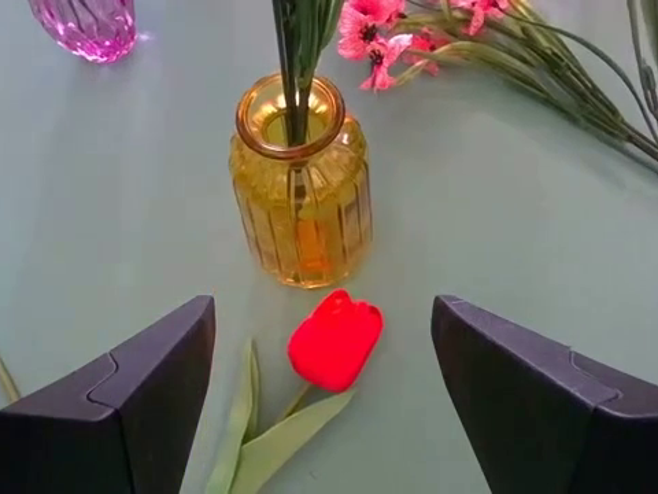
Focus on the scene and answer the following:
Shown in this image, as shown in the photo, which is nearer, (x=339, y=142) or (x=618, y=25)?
(x=339, y=142)

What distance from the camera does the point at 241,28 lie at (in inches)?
11.87

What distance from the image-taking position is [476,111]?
0.276 meters

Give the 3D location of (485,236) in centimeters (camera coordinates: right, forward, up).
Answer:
(8.5, 25.0, 0.6)

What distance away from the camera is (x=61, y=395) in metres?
0.058

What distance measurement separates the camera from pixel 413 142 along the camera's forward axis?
270 millimetres

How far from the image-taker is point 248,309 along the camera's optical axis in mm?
238

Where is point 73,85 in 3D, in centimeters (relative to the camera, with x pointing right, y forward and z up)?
(-17.6, 28.9, 11.1)

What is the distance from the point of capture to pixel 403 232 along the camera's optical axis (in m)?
0.251

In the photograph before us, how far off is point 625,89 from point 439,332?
258 mm

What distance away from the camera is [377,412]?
8.68 inches

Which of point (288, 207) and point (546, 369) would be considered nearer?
point (546, 369)

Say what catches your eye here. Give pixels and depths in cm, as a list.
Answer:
- red tulip (335, 340): 21.3 cm
- yellow vase (302, 192): 16.5 cm

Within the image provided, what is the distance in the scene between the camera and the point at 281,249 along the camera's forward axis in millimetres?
196

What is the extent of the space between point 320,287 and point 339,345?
3.6cm

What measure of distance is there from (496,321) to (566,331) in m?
0.168

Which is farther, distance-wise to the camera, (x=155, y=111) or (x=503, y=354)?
(x=155, y=111)

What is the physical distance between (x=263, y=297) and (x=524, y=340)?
0.174 metres
